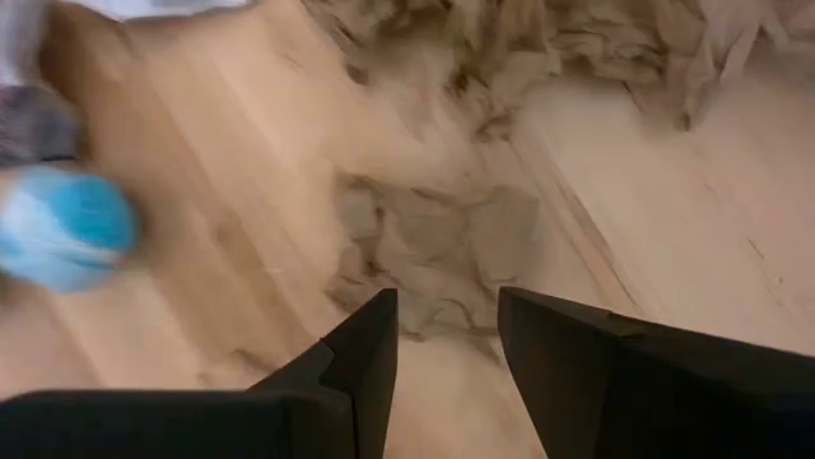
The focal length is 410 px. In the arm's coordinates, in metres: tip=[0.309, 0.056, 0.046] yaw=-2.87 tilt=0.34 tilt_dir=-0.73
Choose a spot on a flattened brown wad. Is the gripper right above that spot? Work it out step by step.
Flattened brown wad: pixel (438, 249)
Spot straight below the gripper: (461, 270)
Offset right in the picture ≈ -0.009 m
Offset up in the picture ≈ 0.009 m
Picture right, in the arm's axes = (cos(yaw), sin(yaw)) = (cos(-2.87), sin(-2.87)) = (-0.963, -0.268)
Picture up, in the arm's axes = (-sin(yaw), cos(yaw)) = (0.268, -0.963)
Move = offset right × picture right + offset up × picture up = -0.009 × (-0.963, -0.268) + 0.009 × (0.268, -0.963) = (0.011, -0.006) m
Target = tip + move = (0.309, 0.056) + (0.011, -0.006) = (0.320, 0.050) m
Length of the move = √(0.011² + (-0.006)²) = 0.013 m
Lined up (within 0.02 m)? 0.013 < 0.02, so yes
